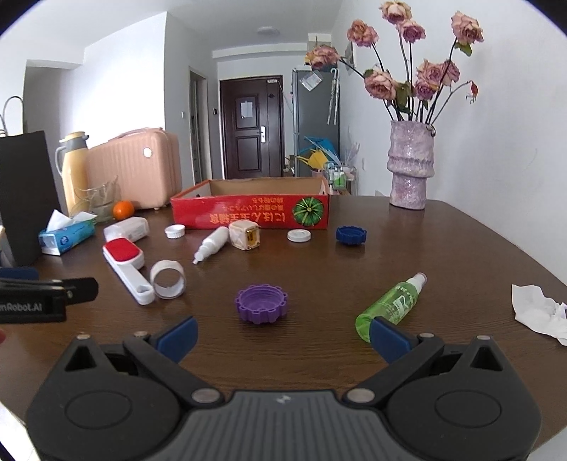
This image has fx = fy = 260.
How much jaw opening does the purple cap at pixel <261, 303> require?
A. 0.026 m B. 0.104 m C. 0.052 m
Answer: C
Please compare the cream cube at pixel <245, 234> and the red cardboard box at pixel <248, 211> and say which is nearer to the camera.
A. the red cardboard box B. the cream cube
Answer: B
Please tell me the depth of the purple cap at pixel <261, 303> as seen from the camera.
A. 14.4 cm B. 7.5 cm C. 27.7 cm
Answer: C
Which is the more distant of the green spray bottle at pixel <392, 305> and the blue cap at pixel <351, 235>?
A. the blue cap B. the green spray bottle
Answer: A
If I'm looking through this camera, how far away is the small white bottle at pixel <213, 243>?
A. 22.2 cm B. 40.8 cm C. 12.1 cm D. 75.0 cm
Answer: B
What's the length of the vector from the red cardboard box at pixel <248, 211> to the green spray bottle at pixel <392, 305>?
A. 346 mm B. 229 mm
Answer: A
